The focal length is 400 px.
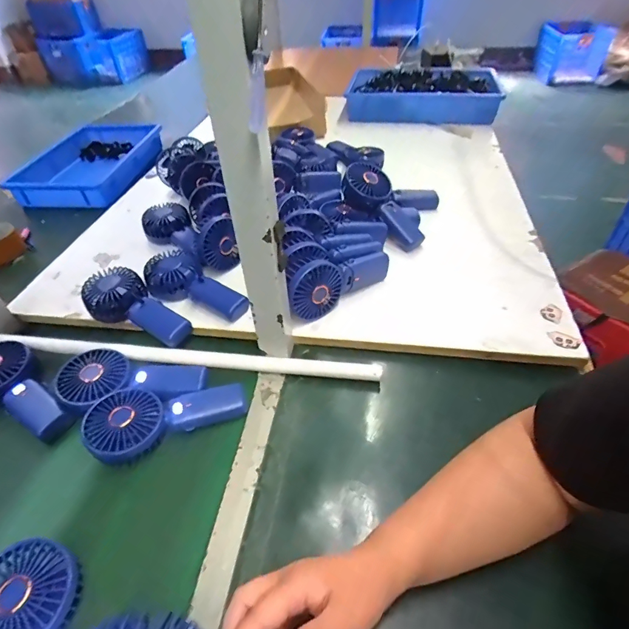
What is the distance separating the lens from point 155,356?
548mm

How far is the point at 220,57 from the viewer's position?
0.29 metres

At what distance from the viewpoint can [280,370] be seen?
533 mm

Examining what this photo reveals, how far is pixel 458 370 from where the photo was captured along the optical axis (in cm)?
52.9

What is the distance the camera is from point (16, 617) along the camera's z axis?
332mm

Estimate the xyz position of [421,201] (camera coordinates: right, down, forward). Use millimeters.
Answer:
(205, -217, 770)

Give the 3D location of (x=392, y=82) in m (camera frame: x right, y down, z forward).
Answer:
(0.222, -0.658, 1.140)

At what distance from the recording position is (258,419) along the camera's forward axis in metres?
0.50

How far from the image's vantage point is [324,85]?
136.5 centimetres

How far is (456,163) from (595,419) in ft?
2.82

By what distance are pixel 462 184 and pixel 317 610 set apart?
105.7 centimetres

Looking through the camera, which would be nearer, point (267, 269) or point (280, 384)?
point (267, 269)

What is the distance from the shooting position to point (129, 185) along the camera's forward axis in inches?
37.42

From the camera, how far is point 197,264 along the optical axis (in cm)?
63.6

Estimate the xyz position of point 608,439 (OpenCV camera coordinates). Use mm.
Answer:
(251, 106, 343)

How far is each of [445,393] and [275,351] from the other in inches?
8.90

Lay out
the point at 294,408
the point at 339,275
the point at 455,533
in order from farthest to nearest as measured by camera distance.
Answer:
the point at 339,275, the point at 294,408, the point at 455,533

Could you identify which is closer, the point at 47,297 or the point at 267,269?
the point at 267,269

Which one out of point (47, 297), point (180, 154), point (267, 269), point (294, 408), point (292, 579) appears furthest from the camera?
point (180, 154)

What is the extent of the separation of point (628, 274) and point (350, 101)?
86.6 centimetres

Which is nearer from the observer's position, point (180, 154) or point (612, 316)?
point (180, 154)

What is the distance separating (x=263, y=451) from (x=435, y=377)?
9.39 inches

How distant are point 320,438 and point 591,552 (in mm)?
271
